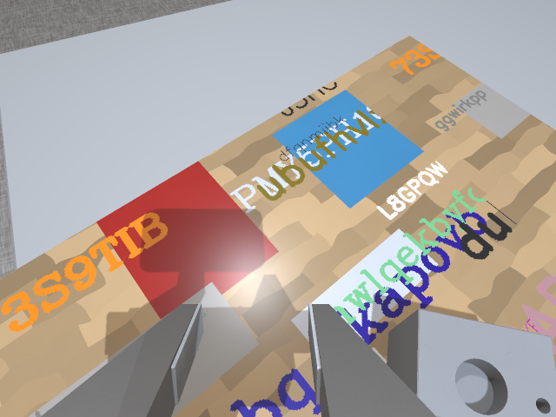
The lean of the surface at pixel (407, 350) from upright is 0 degrees.
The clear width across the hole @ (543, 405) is 0.6 centimetres.
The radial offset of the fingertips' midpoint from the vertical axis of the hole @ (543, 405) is 12.9 centimetres.
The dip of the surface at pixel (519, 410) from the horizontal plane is 0 degrees.
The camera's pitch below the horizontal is 60 degrees.
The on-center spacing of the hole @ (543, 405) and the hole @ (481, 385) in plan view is 2.7 centimetres.
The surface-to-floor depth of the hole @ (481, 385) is 1.2 centimetres.
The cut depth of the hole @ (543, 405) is 0.9 centimetres.
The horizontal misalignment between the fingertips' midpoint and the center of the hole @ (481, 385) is 10.2 centimetres.
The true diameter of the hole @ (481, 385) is 2.3 centimetres.
